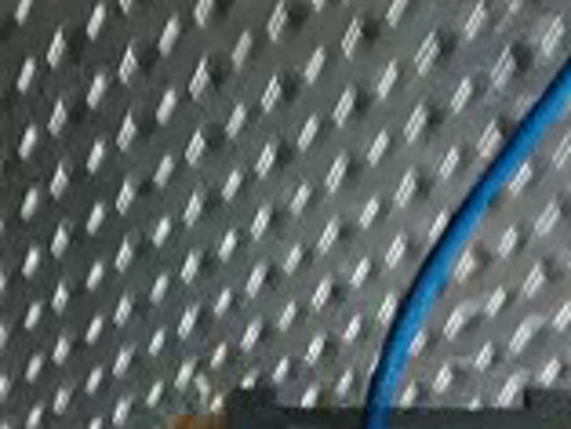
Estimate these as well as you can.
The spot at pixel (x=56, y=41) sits thirty-one centimetres from the camera.
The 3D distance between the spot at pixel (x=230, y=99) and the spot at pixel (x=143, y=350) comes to nine centimetres.
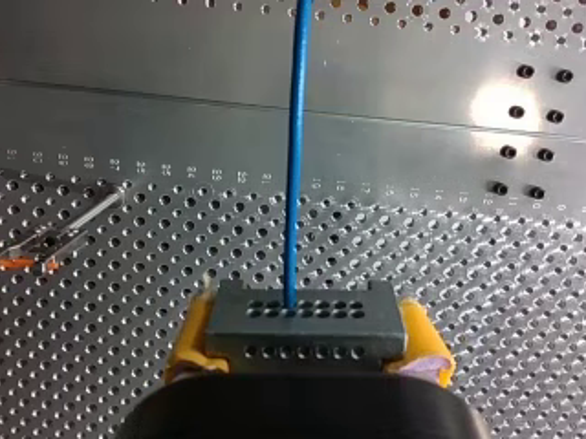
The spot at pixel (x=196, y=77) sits forty-two centimetres from the camera.
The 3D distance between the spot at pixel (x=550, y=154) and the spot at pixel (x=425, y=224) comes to eleven centimetres.
